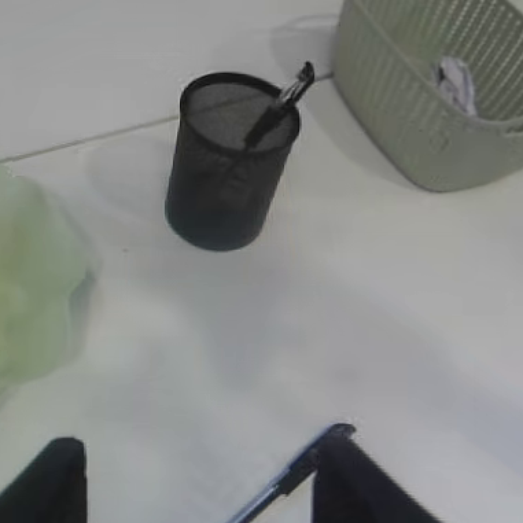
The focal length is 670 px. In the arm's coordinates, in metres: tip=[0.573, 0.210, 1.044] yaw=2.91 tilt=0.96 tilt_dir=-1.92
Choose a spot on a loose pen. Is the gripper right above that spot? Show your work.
Loose pen: at (257, 509)
Spot straight below the gripper: below the image
Error right in the image: about 0.082 m
Error up in the image: about 0.081 m
Image right, in the arm's axes = (cos(yaw), sin(yaw)) = (cos(2.91), sin(2.91)) = (-0.973, 0.230)
Image up, in the arm's axes = (-sin(yaw), cos(yaw)) = (-0.230, -0.973)
Move = error right * image right + error up * image up = 0.082 * (-0.973, 0.230) + 0.081 * (-0.230, -0.973) = (-0.098, -0.060) m
Target = tip + move = (0.573, 0.210) + (-0.098, -0.060) = (0.475, 0.150) m
Length of the move = sqrt((-0.098)^2 + (-0.060)^2) = 0.115 m
Lined up (within 0.02 m)? 0.115 >= 0.02, so no
